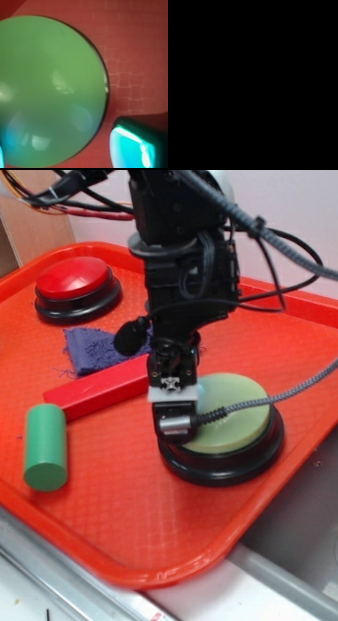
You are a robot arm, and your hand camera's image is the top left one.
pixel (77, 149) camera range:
63 millimeters
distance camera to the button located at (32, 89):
59 millimeters
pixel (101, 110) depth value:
65 millimeters
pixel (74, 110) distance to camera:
62 millimeters
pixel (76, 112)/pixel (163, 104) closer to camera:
pixel (76, 112)
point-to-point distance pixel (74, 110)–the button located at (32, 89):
20 millimeters
